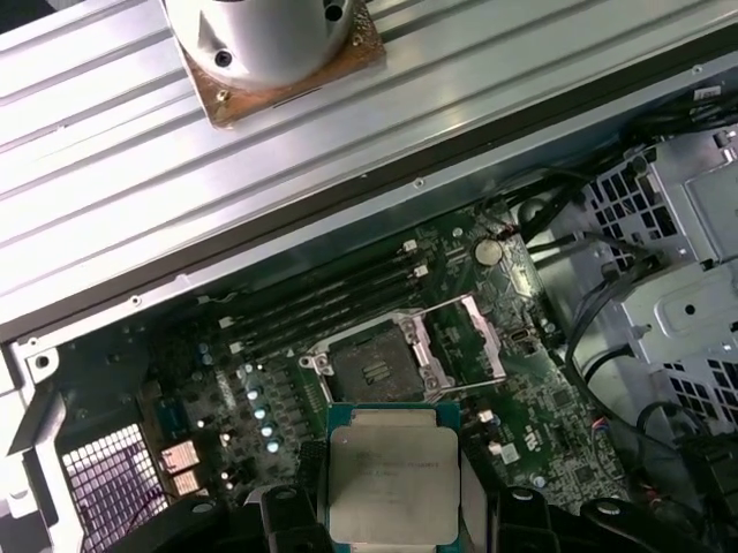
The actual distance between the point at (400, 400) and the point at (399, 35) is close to 301mm.
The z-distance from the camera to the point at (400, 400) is 339mm.
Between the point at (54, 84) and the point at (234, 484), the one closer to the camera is the point at (234, 484).
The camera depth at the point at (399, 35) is 386mm.
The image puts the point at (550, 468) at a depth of 340mm.
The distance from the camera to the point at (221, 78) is 365mm.
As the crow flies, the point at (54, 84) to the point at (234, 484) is 365mm.
